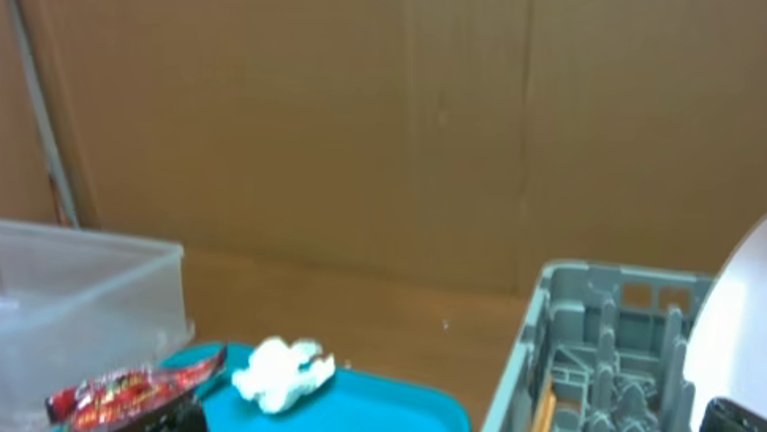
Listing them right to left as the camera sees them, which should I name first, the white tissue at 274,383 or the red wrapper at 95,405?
the white tissue
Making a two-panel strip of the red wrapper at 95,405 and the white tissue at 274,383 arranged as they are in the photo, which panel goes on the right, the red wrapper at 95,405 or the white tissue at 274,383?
the white tissue
